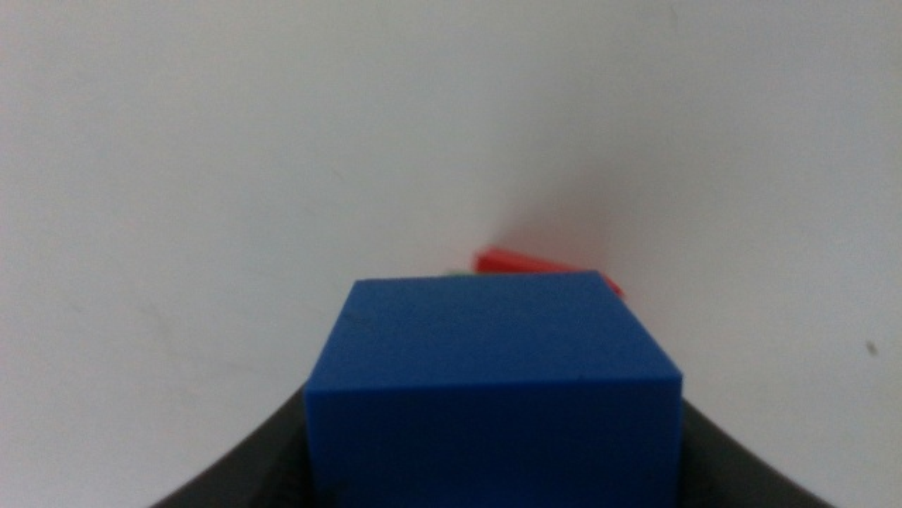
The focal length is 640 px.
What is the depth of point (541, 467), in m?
0.094
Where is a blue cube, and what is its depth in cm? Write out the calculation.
Location: (496, 383)
Opposite edges: (306, 390), (680, 390)
Apparent size = 680 - 306 = 374 px
True size: about 5.4 cm
Distance = focal length * true size / apparent size = 640 * 5.4 / 374 = 9.2 cm
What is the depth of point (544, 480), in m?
0.094
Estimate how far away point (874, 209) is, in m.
0.240
